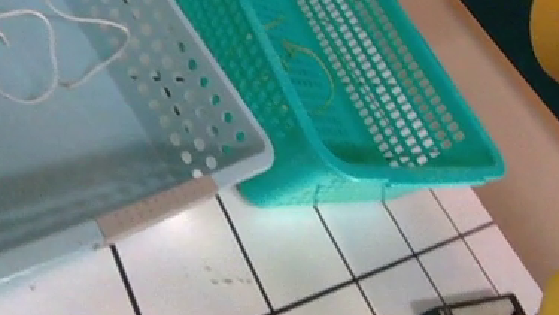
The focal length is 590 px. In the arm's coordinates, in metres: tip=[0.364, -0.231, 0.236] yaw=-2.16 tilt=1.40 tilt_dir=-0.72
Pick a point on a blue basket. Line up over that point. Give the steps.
Blue basket: at (63, 111)
Where the gripper would land: below the picture
Error right in the picture ~ 0.004 m
Error up in the picture ~ 0.244 m
Picture right, in the arm's axes = (cos(yaw), sin(yaw)) = (cos(-2.16), sin(-2.16)) = (-0.556, -0.831)
Picture up, in the arm's axes = (-sin(yaw), cos(yaw)) = (0.831, -0.556)
Move = error right * picture right + error up * picture up = 0.004 * (-0.556, -0.831) + 0.244 * (0.831, -0.556) = (0.201, -0.139) m
Goal = tip + move = (0.364, -0.231) + (0.201, -0.139) = (0.565, -0.370) m
Length of the move = sqrt(0.201**2 + (-0.139)**2) = 0.244 m
Already lined up (within 0.02 m)? 0.244 >= 0.02, so no
